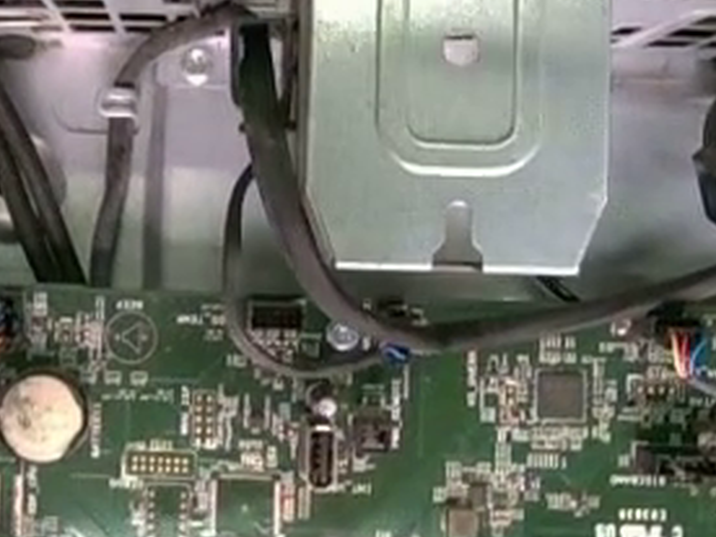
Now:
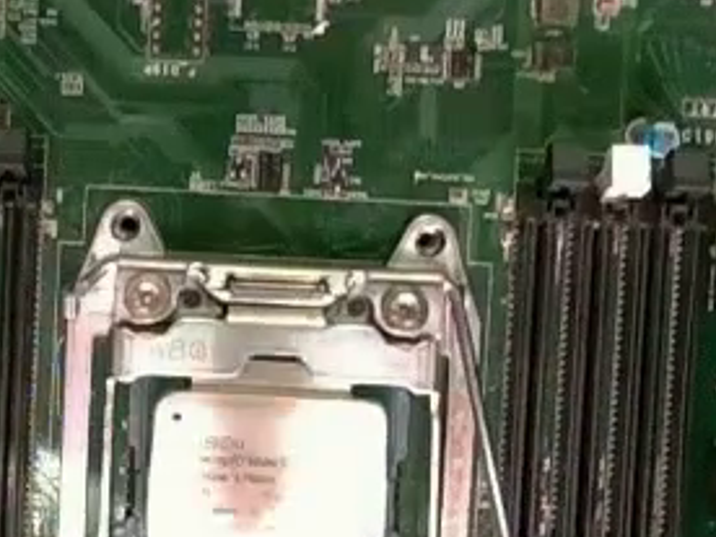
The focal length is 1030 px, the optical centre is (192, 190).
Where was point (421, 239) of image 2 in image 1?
out of view
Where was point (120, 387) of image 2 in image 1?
out of view
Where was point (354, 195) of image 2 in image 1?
out of view
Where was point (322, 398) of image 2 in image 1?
out of view
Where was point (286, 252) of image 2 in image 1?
out of view
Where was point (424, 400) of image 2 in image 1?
out of view
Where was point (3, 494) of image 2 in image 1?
out of view
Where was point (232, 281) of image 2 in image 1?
out of view
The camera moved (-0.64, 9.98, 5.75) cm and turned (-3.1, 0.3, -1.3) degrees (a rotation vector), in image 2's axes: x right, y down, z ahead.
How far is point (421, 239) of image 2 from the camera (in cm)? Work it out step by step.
Same point in image 1: out of view, so can't triangulate
Estimated depth ≈ 19.0 cm
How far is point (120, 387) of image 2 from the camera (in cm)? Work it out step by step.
Same point in image 1: out of view, so can't triangulate
Estimated depth ≈ 18.8 cm
